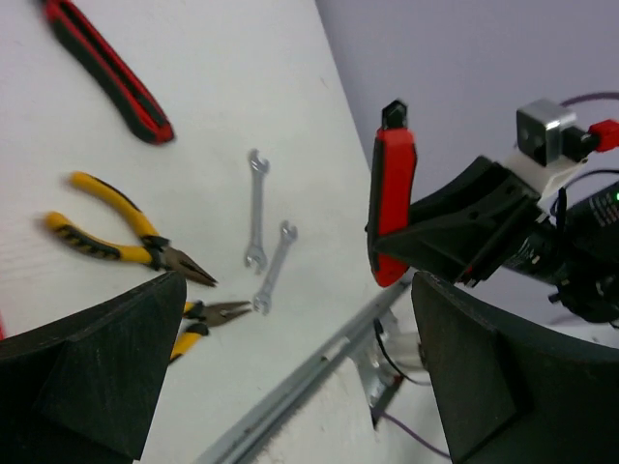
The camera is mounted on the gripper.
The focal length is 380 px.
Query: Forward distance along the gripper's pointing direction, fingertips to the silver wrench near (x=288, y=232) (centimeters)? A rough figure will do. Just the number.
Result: 25
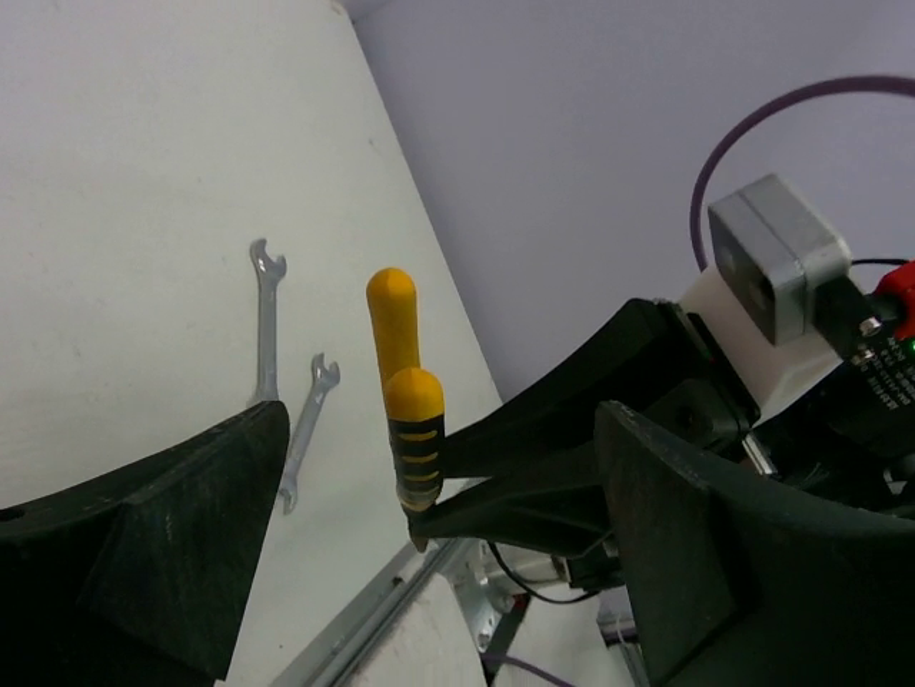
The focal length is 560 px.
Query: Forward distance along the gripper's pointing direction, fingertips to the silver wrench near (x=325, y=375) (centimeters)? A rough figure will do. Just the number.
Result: 19
